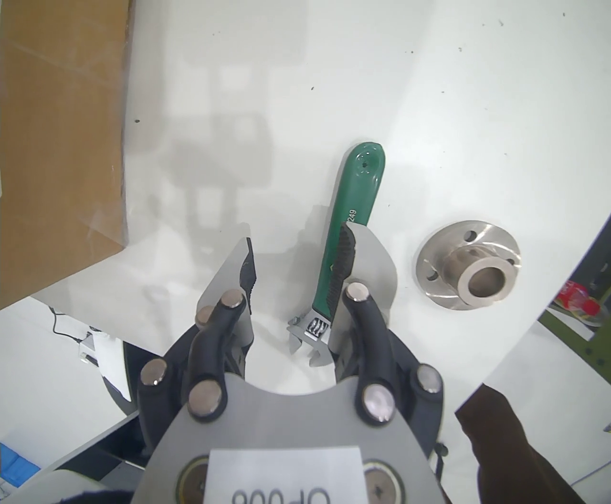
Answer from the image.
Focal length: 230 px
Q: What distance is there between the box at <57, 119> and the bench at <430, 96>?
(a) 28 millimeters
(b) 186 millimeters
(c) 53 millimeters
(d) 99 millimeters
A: b
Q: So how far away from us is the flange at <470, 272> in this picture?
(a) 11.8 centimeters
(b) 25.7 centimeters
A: a
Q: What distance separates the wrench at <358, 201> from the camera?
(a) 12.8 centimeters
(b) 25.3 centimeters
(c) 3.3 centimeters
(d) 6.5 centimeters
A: a
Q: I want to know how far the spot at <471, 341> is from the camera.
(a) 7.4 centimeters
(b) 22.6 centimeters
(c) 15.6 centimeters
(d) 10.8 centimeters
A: c
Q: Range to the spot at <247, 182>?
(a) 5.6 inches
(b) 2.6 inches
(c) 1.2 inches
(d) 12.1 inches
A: a
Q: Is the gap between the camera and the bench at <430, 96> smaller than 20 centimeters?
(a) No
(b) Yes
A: b
